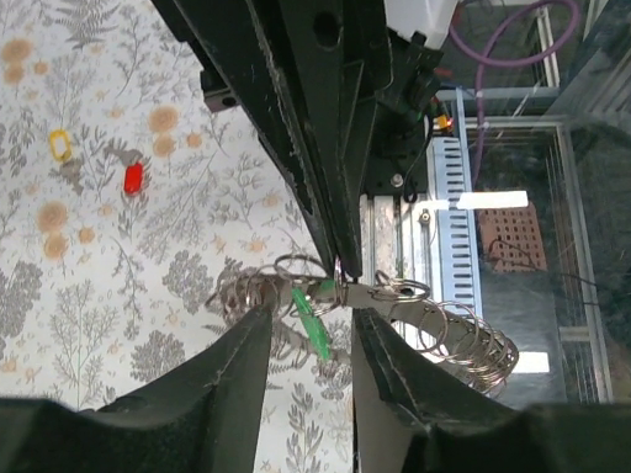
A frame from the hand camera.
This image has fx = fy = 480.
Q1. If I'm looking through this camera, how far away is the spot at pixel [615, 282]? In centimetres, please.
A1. 49.5cm or so.

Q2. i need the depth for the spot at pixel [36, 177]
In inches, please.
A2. Roughly 23.9in.

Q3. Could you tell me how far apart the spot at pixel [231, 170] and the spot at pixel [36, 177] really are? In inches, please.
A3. Around 9.9in, point to point.

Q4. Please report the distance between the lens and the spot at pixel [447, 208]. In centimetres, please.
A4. Approximately 54.2cm.

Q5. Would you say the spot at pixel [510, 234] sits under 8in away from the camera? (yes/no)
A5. no

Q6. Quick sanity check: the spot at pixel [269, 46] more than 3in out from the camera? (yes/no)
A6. yes

